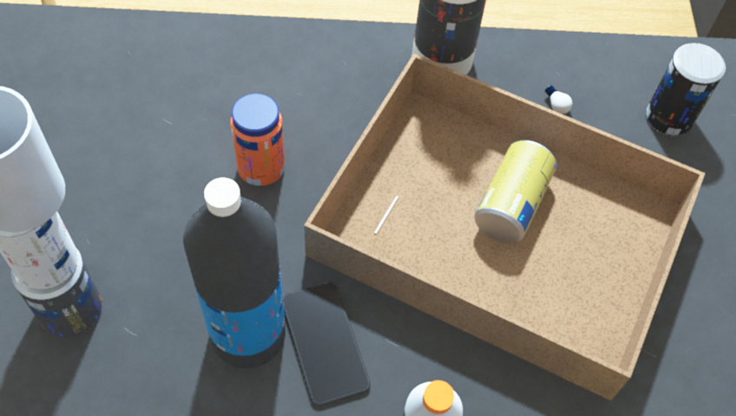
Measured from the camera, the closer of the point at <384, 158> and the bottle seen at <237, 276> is the bottle seen at <237, 276>.
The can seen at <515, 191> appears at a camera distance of 42.0 in.
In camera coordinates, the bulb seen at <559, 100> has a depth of 47.2 in.
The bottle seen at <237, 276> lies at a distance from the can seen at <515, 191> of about 15.9 in.
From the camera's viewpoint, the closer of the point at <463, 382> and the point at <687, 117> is the point at <463, 382>.
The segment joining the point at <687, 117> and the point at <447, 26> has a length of 13.5 in.
